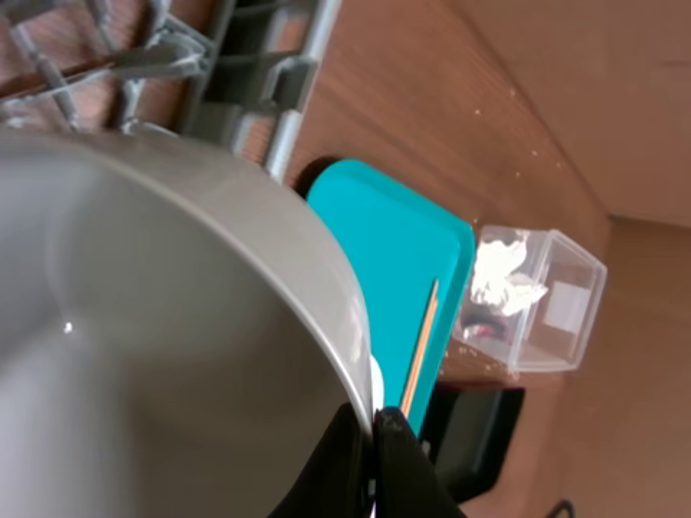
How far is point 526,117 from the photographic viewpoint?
657mm

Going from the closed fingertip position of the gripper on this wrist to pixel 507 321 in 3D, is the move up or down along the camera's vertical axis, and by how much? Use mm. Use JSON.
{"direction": "down", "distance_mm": 49}

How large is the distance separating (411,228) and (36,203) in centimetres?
41.6

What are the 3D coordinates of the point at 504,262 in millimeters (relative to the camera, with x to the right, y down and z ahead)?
(216, 5, 623)

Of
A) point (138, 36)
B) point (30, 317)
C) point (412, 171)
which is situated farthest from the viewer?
point (412, 171)

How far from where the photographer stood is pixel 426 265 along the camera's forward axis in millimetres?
552

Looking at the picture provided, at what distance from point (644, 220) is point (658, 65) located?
681 mm

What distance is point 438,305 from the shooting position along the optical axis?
1.933 feet

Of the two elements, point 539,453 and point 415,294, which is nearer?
point 415,294

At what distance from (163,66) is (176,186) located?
0.182 m

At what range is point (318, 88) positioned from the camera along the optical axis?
38.4 centimetres

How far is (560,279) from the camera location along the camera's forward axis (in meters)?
0.829

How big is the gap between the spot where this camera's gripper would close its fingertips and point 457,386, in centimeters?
62.0

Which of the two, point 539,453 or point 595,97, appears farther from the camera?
point 539,453

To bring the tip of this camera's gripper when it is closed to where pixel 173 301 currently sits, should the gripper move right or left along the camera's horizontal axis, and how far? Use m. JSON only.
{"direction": "left", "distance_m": 0.057}

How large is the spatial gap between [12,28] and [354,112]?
0.837 feet

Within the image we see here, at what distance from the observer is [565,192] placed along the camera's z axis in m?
0.833

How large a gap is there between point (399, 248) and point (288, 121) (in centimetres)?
28.2

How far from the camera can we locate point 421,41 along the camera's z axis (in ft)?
1.512

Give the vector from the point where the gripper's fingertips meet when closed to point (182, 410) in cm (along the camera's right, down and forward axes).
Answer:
(-5.6, 1.5, 5.7)

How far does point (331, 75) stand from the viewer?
15.43 inches

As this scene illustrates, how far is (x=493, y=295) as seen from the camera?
64.0 cm

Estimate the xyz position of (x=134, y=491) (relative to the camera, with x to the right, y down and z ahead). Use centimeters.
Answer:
(-6.1, 6.7, 13.8)

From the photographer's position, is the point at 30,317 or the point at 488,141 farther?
the point at 488,141

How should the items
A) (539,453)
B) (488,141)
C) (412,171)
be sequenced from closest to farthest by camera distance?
(412,171), (488,141), (539,453)

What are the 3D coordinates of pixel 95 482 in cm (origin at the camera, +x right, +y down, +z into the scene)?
(-7.1, 6.4, 13.6)

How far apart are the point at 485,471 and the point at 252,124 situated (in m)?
0.773
